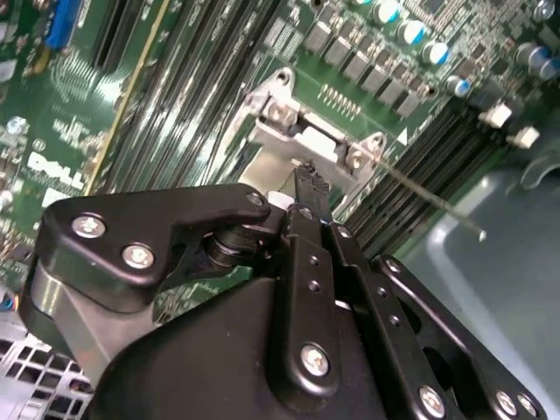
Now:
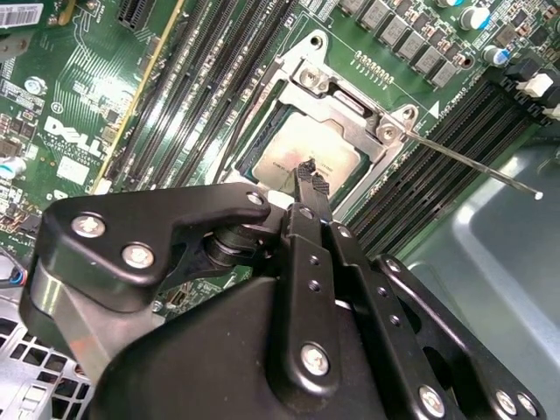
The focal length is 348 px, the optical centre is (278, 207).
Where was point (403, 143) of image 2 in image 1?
[374, 168]
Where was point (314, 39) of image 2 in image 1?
[281, 75]
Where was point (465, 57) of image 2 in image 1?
[429, 87]
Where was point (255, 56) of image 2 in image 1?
[224, 92]
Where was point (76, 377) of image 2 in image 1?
[70, 393]
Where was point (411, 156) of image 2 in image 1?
[383, 180]
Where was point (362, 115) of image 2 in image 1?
[331, 145]
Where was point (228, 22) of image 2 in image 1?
[197, 62]
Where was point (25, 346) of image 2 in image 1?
[20, 365]
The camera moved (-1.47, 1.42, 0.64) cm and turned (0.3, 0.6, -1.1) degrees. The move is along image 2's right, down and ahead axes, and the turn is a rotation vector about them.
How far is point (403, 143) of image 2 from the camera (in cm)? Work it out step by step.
Same point in image 1: (374, 168)
Lens distortion: small
Without the rotation = (374, 168) rotated by (-0.3, -0.6, 1.1) degrees = (371, 172)
Disparity in x = 371 - 403 = -32 px
Pixels from centre = 371 - 278 = 93 px
Depth = (focal length × move right - pixels from centre × move ahead) / disparity = (348 × (-1.47) - 93 × 0.64) / (-32) = (-511.56 - 59.52) / (-32) = -571.08 / (-32) = 17.8 cm
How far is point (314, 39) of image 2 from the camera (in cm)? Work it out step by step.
Same point in image 1: (281, 75)
Lens distortion: small
Without the rotation = (281, 75) rotated by (-0.3, -0.6, 1.1) degrees = (280, 77)
Disparity in y = 77 - 39 = 38 px
Pixels from centre = 77 - 207 = -130 px
Depth = (focal length × move down - pixels from centre × move ahead) / disparity = (348 × 1.42 - (-130) × 0.64) / 38 = (494.16 - (-83.2)) / 38 = 577.36 / 38 = 15.2 cm
